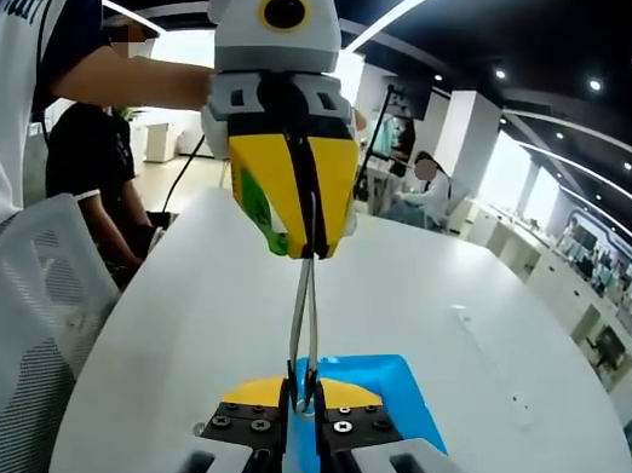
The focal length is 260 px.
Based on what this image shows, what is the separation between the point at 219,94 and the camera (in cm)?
11.1

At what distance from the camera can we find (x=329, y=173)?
3.70 inches

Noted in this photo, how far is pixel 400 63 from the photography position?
11.265 ft

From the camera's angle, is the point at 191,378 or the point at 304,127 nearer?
the point at 304,127

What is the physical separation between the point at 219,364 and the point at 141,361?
3.56 inches

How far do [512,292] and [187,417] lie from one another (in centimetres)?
90.3

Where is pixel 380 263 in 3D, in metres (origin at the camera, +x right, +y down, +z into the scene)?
(0.145, 0.058, 0.556)

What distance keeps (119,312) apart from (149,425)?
160 millimetres

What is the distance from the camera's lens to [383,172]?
2274mm

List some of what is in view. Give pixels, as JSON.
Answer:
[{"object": "tweezers", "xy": [299, 315]}]

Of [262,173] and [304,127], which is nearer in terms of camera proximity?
[262,173]

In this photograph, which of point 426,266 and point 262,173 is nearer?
point 262,173

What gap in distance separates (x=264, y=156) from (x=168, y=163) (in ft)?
13.957

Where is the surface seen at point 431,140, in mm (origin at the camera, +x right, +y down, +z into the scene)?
(2001, -1698, 3916)

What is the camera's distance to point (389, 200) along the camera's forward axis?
231.9 centimetres

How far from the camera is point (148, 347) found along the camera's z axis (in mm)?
220

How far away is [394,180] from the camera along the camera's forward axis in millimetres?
2379

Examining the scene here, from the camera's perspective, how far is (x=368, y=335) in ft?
1.114
